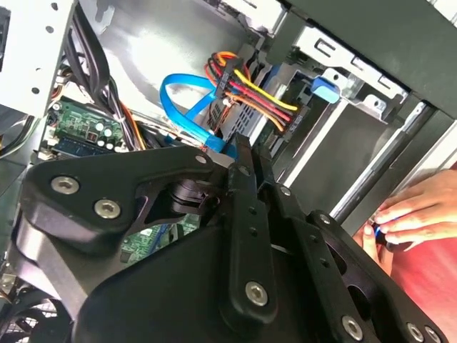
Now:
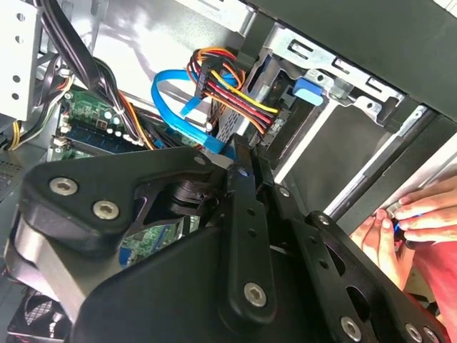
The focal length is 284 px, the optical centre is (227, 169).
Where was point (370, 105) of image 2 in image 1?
[376, 103]
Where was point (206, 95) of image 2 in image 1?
[226, 95]
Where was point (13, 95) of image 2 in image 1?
[33, 89]
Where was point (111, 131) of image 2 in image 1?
[102, 143]
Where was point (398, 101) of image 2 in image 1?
[403, 98]
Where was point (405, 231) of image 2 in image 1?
[385, 234]
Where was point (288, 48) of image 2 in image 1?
[314, 46]
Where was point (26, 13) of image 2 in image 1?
[60, 4]
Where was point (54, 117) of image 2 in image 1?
[37, 131]
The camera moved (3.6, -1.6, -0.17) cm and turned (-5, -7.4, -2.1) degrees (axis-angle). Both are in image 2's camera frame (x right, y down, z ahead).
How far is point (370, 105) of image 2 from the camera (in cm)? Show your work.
Match in image 1: (376, 103)
Lens distortion: small
With the camera's turn undone = (376, 103) rotated by (5, 7.4, 2.1) degrees = (434, 76)
Shift in x = 434 - 370 = 64 px
Pixels from centre = 434 - 227 = 207 px
Depth = (focal length · move right - pixels from centre · move ahead) / shift = (284 · 3.6 - 207 · (-0.17)) / 64 = (1022.4 - (-35.19)) / 64 = 1057.59 / 64 = 16.5 cm
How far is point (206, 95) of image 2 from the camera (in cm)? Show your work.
Match in image 1: (226, 95)
Lens distortion: small
With the camera's turn undone = (226, 95) rotated by (5, 7.4, 2.1) degrees = (267, 68)
Shift in x = 267 - 206 = 61 px
Pixels from centre = 267 - 227 = 40 px
Depth = (focal length · move right - pixels from centre · move ahead) / shift = (284 · 3.6 - 40 · (-0.17)) / 61 = (1022.4 - (-6.8)) / 61 = 1029.2 / 61 = 16.9 cm
